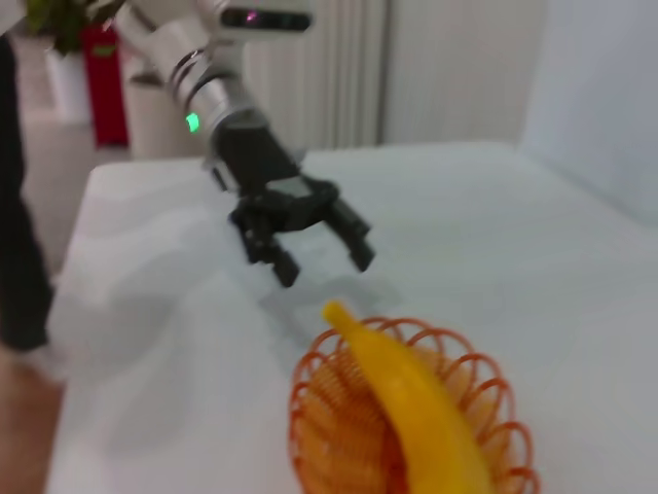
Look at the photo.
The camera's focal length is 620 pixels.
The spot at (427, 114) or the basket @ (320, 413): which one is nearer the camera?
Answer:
the basket @ (320, 413)
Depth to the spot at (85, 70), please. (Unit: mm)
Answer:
2834 millimetres
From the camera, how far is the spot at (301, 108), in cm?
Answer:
152.9 centimetres
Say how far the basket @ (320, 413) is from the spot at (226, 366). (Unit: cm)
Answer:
11.0 centimetres
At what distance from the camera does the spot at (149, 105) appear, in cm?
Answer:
241.3 centimetres
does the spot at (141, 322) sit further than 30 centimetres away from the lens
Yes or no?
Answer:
yes
